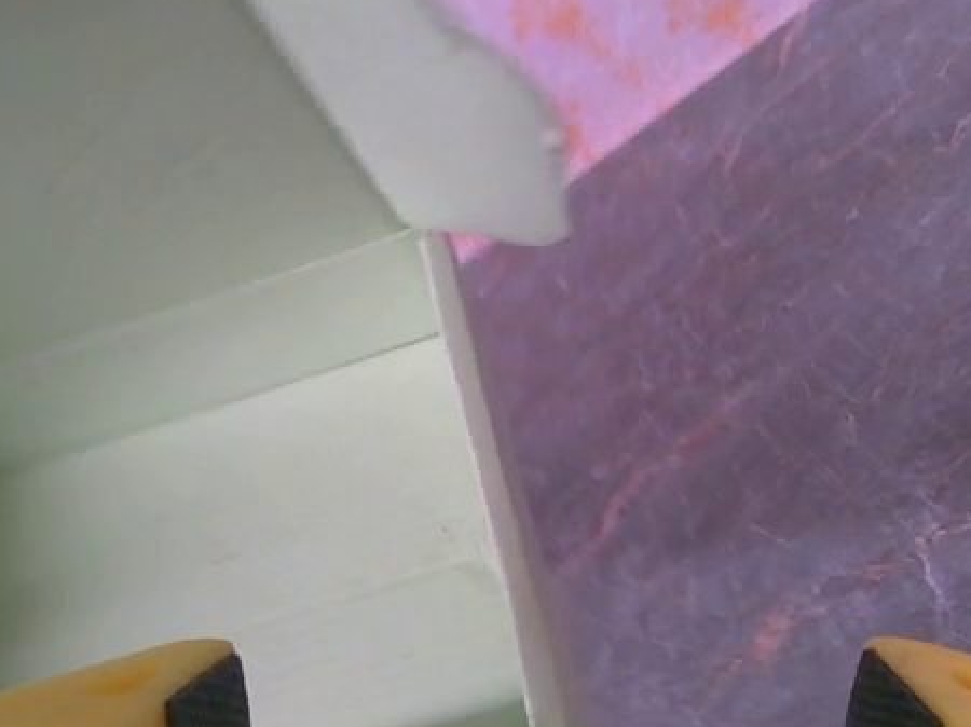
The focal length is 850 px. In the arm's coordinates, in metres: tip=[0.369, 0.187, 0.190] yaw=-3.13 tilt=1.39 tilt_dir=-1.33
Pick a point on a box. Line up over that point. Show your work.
Box: at (169, 413)
Where the gripper would land: below the image
Offset right in the image ~ -0.109 m
Offset up in the image ~ 0.102 m
Image right, in the arm's axes = (cos(yaw), sin(yaw)) = (cos(-3.13), sin(-3.13)) = (-1.000, -0.012)
Image up, in the arm's axes = (-sin(yaw), cos(yaw)) = (0.012, -1.000)
Move = offset right * image right + offset up * image up = -0.109 * (-1.000, -0.012) + 0.102 * (0.012, -1.000) = (0.110, -0.101) m
Goal = tip + move = (0.369, 0.187) + (0.110, -0.101) = (0.479, 0.086) m
Length of the move = sqrt(0.110**2 + (-0.101)**2) = 0.149 m
Lined up to begin with (within 0.02 m)? 0.149 >= 0.02, so no
